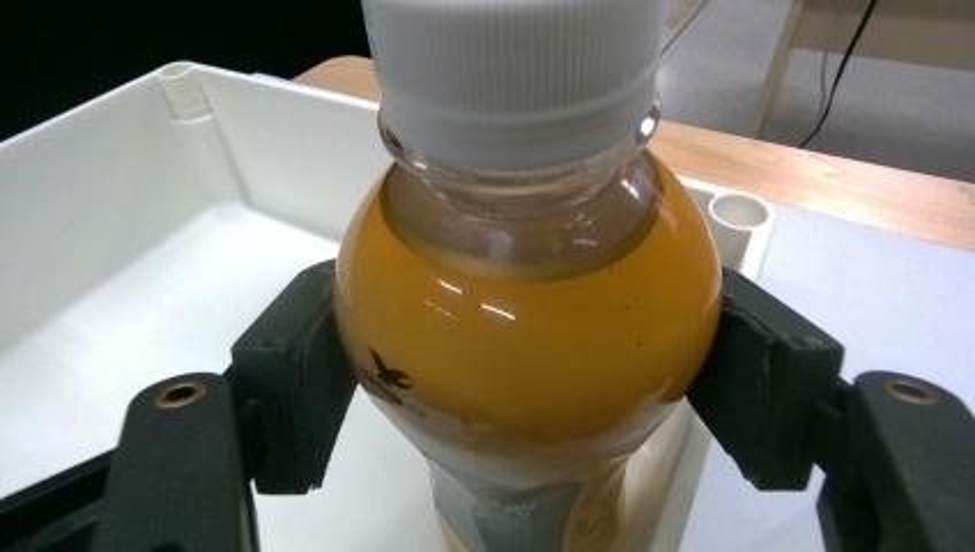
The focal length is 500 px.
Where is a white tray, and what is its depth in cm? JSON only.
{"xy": [180, 189], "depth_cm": 28.0}
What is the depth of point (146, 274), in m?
0.263
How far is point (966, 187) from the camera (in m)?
0.300
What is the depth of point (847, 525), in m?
0.064
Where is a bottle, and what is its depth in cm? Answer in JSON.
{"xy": [530, 272], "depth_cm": 6.4}
